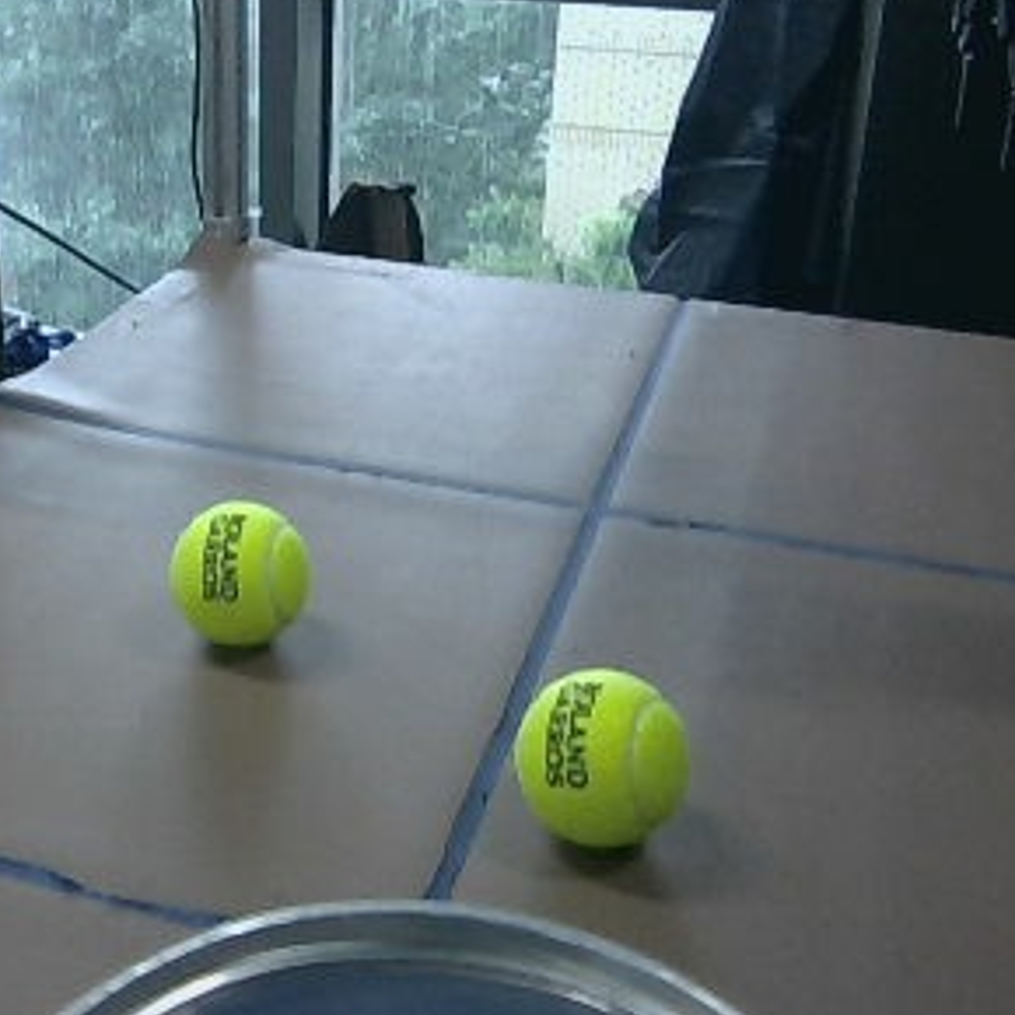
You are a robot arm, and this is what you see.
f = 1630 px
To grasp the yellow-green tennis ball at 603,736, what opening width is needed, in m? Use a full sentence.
In reality, the yellow-green tennis ball at 603,736 is 0.067 m wide.
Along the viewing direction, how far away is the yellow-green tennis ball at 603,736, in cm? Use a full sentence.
In camera coordinates, the yellow-green tennis ball at 603,736 has a depth of 63.4 cm.
